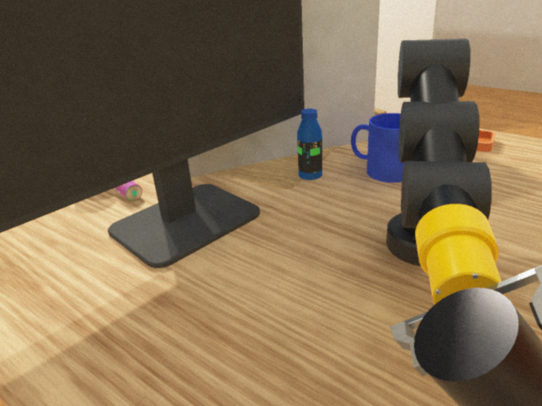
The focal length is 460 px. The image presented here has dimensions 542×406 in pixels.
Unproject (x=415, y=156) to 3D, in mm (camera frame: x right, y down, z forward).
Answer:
(177, -57, 562)

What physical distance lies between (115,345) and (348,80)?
0.695m

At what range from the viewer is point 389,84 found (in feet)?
9.203

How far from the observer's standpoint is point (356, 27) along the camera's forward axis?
3.012ft

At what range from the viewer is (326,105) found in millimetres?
974

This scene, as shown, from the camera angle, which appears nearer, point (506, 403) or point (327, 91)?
point (506, 403)

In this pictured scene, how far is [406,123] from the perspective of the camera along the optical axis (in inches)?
22.09

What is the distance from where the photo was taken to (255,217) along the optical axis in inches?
30.52

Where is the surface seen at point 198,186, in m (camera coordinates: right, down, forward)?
(-0.139, -0.032, 0.877)

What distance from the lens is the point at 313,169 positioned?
2.882ft

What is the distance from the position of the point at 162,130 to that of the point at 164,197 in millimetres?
114

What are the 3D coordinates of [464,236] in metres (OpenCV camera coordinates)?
(0.180, 0.030, 0.423)

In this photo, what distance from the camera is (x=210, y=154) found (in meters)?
0.929

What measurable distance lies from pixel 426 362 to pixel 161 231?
51.8cm

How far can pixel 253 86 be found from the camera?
785 mm

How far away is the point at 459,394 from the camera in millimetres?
297

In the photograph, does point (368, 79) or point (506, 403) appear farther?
point (368, 79)

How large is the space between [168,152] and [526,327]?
1.792 ft

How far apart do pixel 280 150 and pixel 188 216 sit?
0.292m

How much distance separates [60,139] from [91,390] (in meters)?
0.309
